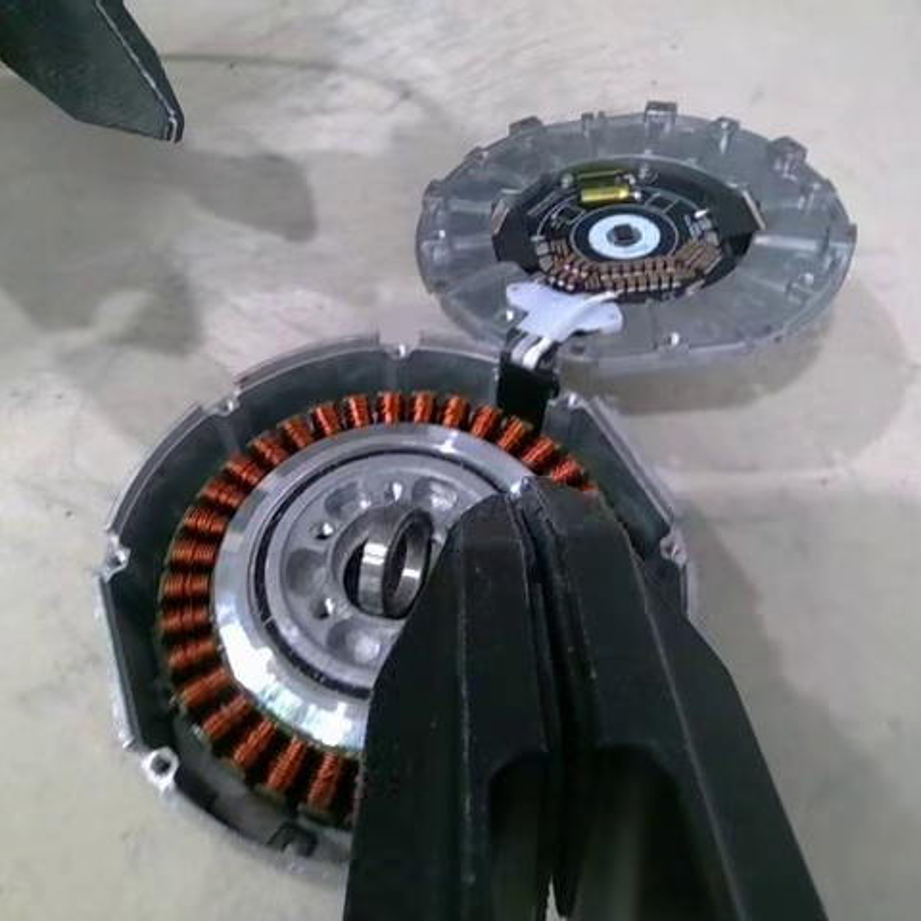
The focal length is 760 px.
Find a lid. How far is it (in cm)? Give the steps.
Location: (701, 225)
Endpoints: (419, 266), (845, 212)
Size in the image = √((845 − 419)² + (266 − 212)²) = 429 px
True size ≈ 9.2 cm
Distance from the camera = focal length × true size ÷ size in the image = 760 × 9.2 ÷ 429 = 16.3 cm
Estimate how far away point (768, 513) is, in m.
0.162
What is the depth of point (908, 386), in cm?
18.2
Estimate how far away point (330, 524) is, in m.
0.131
